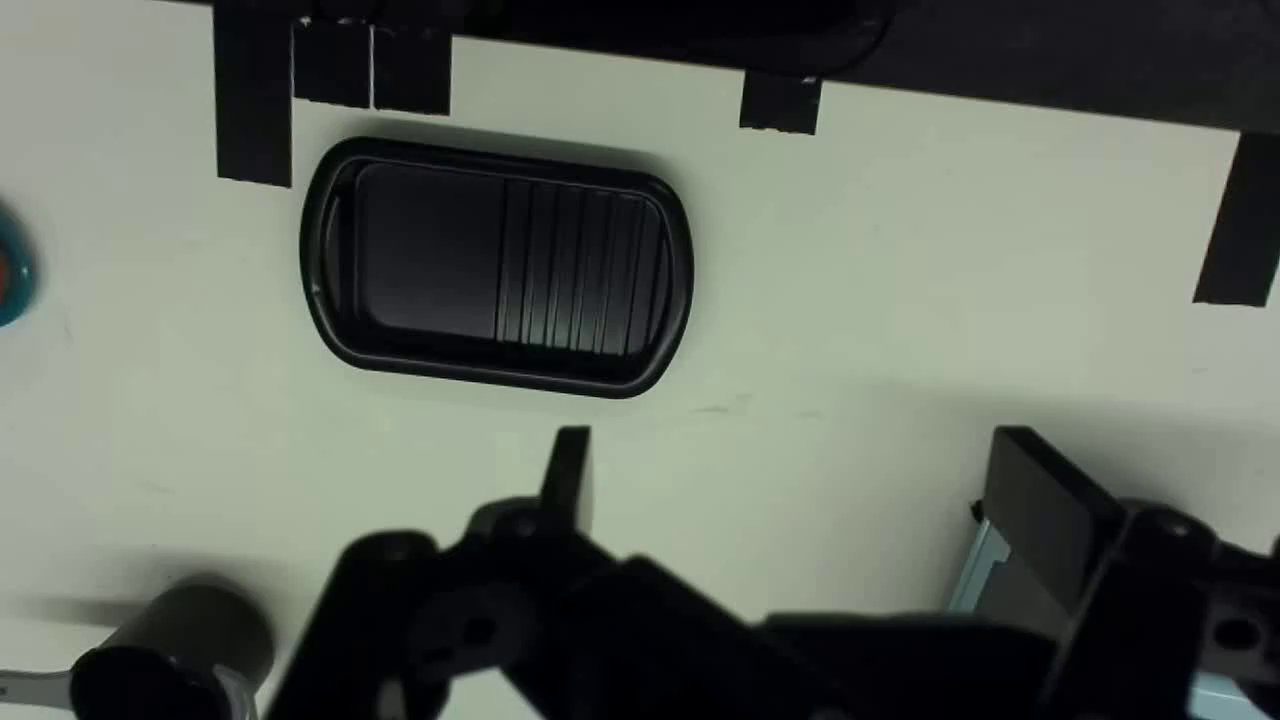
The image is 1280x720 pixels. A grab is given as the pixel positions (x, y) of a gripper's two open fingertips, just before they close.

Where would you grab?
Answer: [[522, 398], [530, 333]]

